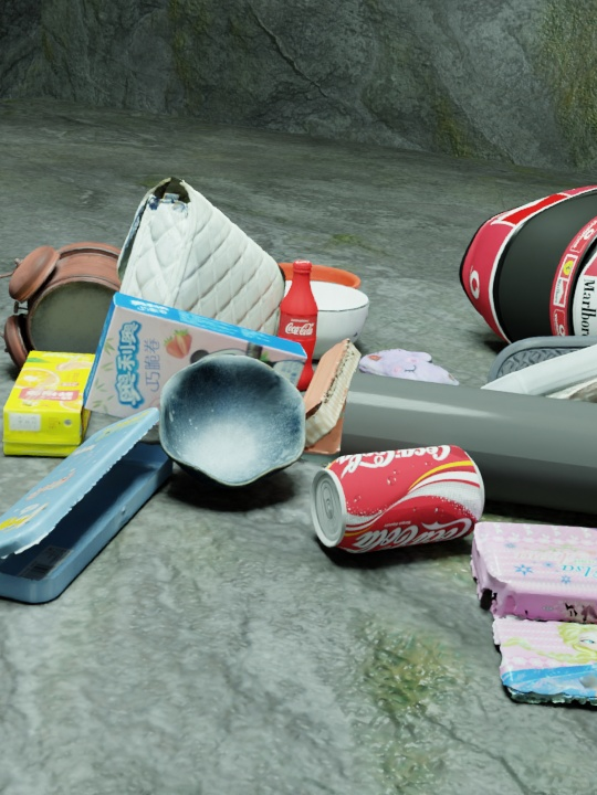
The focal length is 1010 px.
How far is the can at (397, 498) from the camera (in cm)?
67.6
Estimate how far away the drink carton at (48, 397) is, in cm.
81.4
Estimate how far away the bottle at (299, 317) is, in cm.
93.7
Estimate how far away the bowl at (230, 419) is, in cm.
74.4
